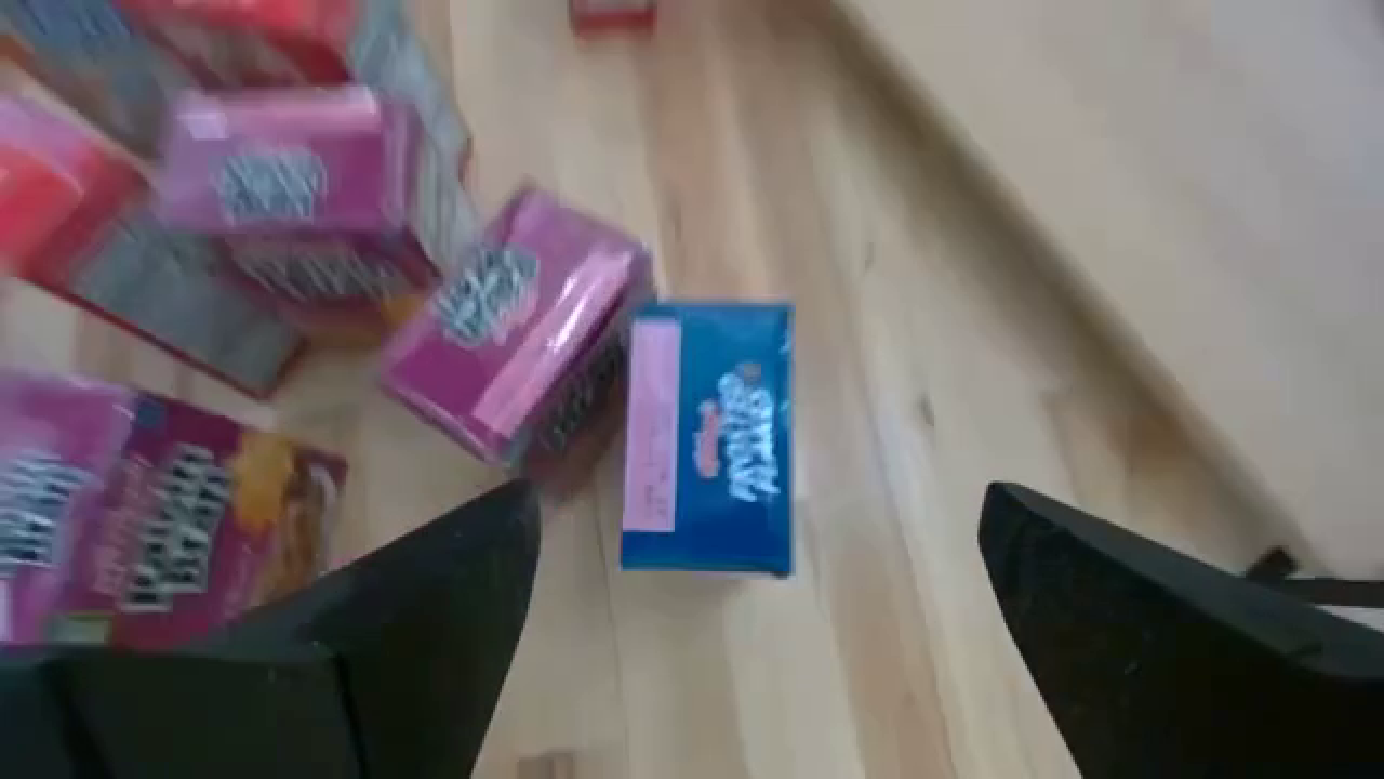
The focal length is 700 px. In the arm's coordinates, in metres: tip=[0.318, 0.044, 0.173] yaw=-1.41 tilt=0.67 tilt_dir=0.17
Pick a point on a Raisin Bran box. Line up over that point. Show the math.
Raisin Bran box: at (708, 440)
Where the gripper would land: (740, 549)
Gap right in the picture ≈ -0.009 m
Gap up in the picture ≈ 0.028 m
Picture right, in the arm's axes = (cos(yaw), sin(yaw)) = (cos(-1.41), sin(-1.41)) = (0.160, -0.987)
Picture up, in the arm's axes = (-sin(yaw), cos(yaw)) = (0.987, 0.160)
Move = gap right × picture right + gap up × picture up = -0.009 × (0.160, -0.987) + 0.028 × (0.987, 0.160) = (0.026, 0.013) m
New position = tip + move = (0.318, 0.044) + (0.026, 0.013) = (0.344, 0.057) m
Distance to move = √(0.026² + 0.013²) = 0.029 m
Lined up to begin with (within 0.02 m)? 0.029 ≥ 0.02, so no
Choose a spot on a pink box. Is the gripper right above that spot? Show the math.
Pink box: at (507, 358)
Where the gripper would land: (740, 549)
Gap right in the picture ≈ -0.059 m
Gap up in the picture ≈ 0.045 m
Picture right, in the arm's axes = (cos(yaw), sin(yaw)) = (cos(-1.41), sin(-1.41)) = (0.160, -0.987)
Picture up, in the arm's axes = (-sin(yaw), cos(yaw)) = (0.987, 0.160)
Move = gap right × picture right + gap up × picture up = -0.059 × (0.160, -0.987) + 0.045 × (0.987, 0.160) = (0.035, 0.065) m
New position = tip + move = (0.318, 0.044) + (0.035, 0.065) = (0.353, 0.109) m
Distance to move = √(0.035² + 0.065²) = 0.074 m
Lined up (within 0.02 m)? 0.074 ≥ 0.02, so no
